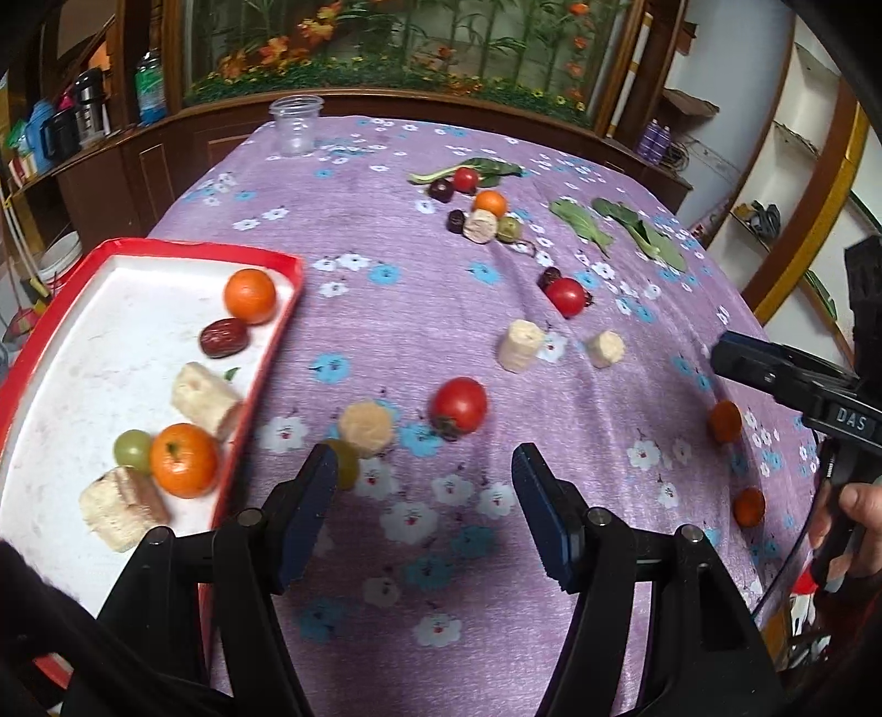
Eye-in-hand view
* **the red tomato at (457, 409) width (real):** 0.032 metres
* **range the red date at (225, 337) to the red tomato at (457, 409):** 0.138 metres
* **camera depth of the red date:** 0.173 metres
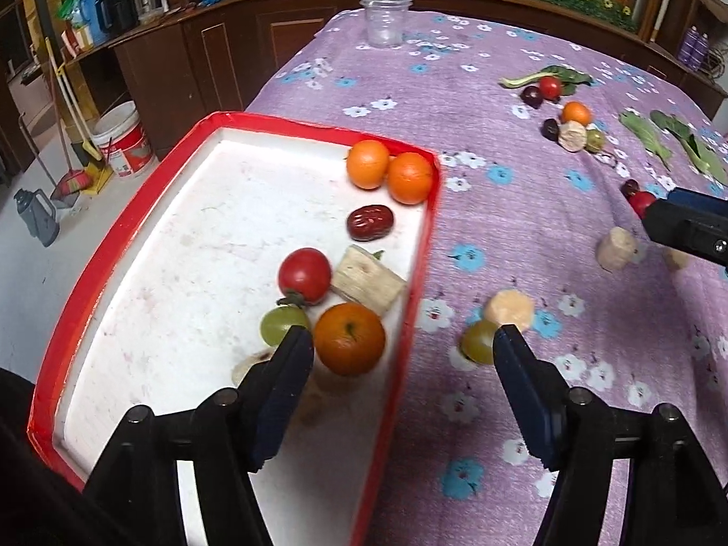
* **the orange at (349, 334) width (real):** 0.034 metres
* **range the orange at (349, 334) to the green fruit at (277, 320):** 0.038 metres
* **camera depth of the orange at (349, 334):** 0.143 metres
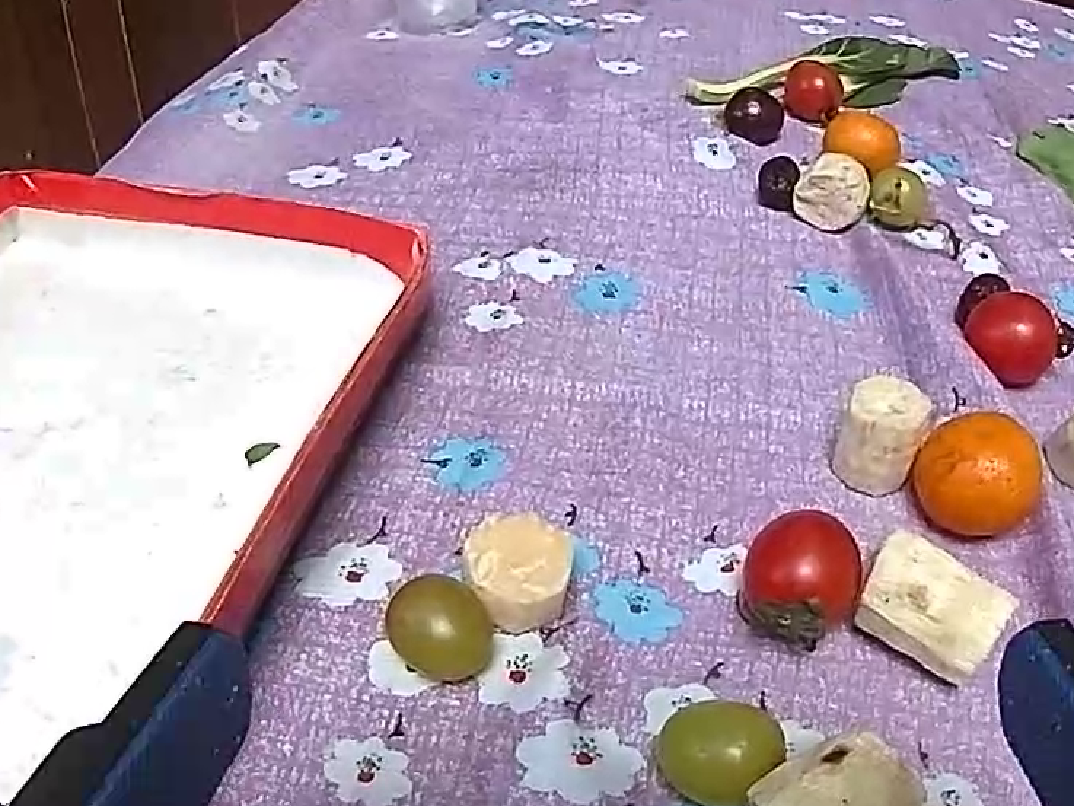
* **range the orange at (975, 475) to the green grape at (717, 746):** 0.105 metres
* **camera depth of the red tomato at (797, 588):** 0.199 metres
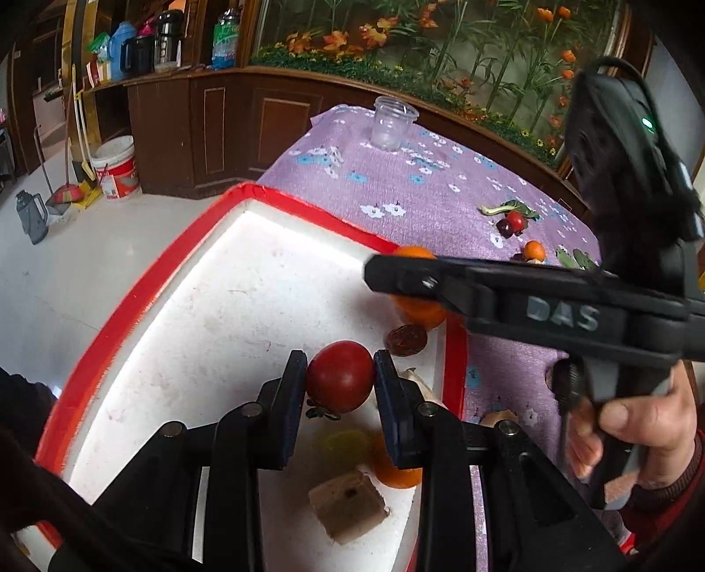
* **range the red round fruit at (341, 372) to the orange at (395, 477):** 0.066 metres
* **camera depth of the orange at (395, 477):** 0.110 metres
